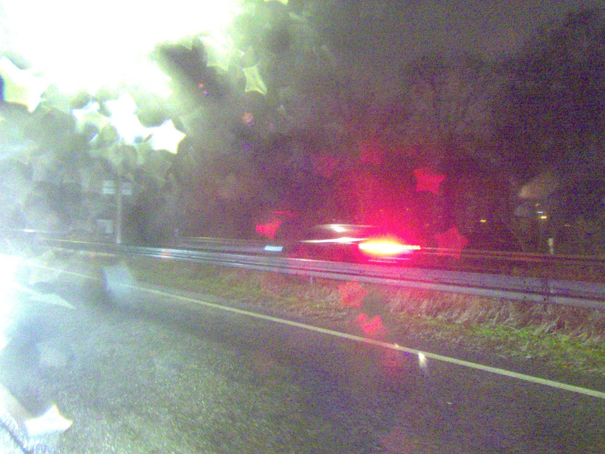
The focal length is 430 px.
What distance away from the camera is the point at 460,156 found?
4786cm

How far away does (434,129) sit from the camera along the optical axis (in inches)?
1625

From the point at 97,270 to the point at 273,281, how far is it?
253 inches

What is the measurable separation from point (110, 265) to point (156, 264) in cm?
229

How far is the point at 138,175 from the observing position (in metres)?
48.7

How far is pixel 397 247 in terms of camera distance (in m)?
10.0

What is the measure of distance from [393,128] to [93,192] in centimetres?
3576

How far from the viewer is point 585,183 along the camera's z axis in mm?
27143

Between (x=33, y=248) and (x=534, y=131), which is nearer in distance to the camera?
(x=33, y=248)

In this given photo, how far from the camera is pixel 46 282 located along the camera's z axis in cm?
1026

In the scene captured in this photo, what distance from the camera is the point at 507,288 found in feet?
18.3

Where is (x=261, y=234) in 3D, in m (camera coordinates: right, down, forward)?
(-3.07, 0.55, 32.31)

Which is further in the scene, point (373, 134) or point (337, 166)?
point (337, 166)

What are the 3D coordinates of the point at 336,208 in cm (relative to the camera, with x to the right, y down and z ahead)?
(206, -109, 2555)

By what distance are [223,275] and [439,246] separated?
4.94 metres

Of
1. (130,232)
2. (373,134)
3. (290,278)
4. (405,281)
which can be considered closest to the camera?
(405,281)

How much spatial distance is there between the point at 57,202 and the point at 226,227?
31872mm

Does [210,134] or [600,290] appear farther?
[210,134]

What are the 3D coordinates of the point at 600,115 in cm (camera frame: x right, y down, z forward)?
(1899, -690, 2722)

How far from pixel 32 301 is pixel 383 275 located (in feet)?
20.7

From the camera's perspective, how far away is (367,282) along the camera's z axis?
7299 millimetres

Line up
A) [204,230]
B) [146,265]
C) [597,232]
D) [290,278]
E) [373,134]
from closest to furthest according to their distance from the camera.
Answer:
[290,278]
[146,265]
[597,232]
[373,134]
[204,230]

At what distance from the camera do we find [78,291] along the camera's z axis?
29.1ft
